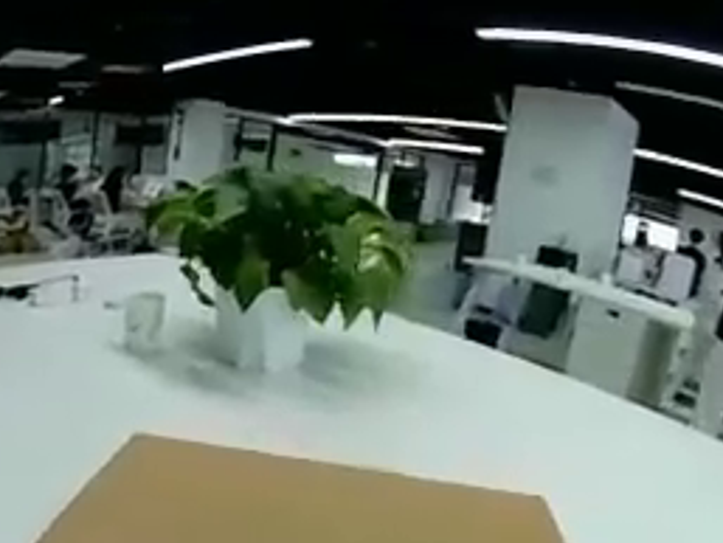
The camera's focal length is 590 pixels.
Please report the distance between the lens and point column 429, row 313. Give it in meters. The camera depth at point column 429, row 313 is 4.97 m.
What is the depth value of point column 448, row 414? Give it in meters. In this image, the depth of point column 448, row 414 is roughly 0.79 m.
How far does the camera sit from point column 721, row 43? Give it in meters. The photo places point column 721, row 43 at a depth of 3.30 m.
If I'm looking through this camera, how far away is point column 367, row 237? Give it in meters. Point column 367, row 237 has a depth from the camera of 0.83 m.
What depth would a depth sensor at the camera report for point column 403, row 510? Give it in meters. In this image, the depth of point column 403, row 510 is roughly 0.34 m.
